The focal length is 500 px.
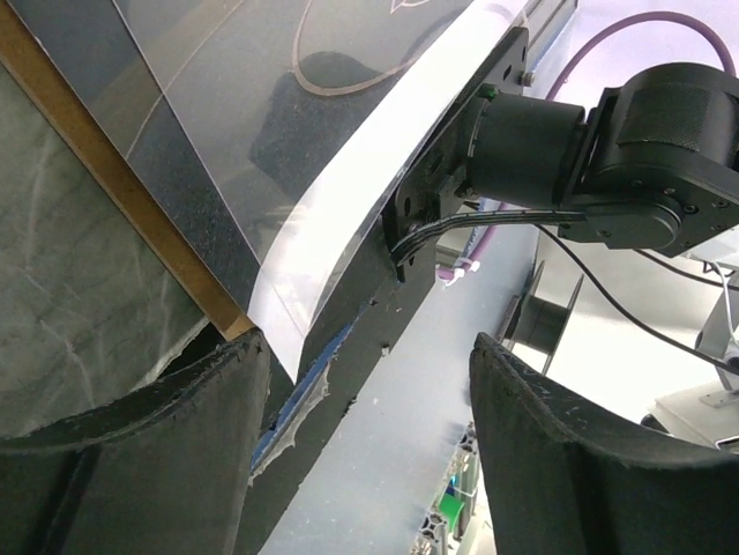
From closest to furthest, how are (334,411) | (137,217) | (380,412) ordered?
(137,217) < (334,411) < (380,412)

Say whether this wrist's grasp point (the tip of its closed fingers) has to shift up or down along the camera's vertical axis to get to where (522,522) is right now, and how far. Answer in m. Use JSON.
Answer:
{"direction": "down", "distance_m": 0.026}

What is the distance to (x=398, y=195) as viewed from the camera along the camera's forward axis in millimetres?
236

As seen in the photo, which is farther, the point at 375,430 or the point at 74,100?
the point at 375,430

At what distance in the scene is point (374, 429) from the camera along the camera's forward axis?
1.069 ft

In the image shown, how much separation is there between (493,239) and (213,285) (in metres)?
0.353

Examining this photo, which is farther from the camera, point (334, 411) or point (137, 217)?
point (334, 411)

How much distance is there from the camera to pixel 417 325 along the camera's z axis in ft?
1.118

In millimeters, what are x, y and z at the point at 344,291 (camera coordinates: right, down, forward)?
(-11, 7, 230)

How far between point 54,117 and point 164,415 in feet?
0.214

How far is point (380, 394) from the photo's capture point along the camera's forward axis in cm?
31.9

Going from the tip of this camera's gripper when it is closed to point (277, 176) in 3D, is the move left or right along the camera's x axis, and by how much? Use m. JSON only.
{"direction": "left", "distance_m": 0.030}

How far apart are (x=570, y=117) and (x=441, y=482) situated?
0.491 meters

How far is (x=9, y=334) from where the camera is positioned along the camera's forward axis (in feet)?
0.354

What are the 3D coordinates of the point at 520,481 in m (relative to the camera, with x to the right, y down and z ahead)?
(0.028, 0.038, 0.090)

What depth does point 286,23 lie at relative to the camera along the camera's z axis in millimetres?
150

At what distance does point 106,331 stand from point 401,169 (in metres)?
0.150

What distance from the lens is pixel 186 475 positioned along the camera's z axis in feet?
0.294

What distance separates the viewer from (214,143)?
0.459 feet

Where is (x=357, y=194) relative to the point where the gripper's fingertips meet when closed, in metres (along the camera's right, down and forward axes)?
(-0.005, -0.054, 0.065)

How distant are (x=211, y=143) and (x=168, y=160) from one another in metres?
0.015

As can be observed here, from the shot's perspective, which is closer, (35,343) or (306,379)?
(35,343)

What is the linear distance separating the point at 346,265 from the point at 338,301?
0.055 ft

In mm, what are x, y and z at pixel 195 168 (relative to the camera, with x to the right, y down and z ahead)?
(-47, -30, 137)

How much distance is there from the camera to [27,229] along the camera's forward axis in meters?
0.105

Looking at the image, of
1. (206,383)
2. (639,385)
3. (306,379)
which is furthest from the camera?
(639,385)

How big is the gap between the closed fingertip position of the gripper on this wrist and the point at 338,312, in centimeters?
8.3
